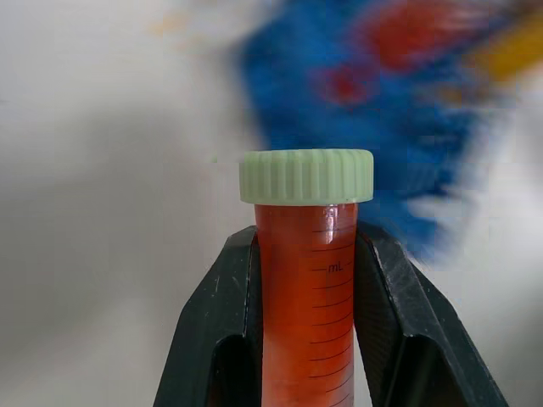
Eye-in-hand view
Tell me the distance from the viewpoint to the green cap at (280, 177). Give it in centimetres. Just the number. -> 7.8
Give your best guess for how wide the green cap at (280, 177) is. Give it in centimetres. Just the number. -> 1.3
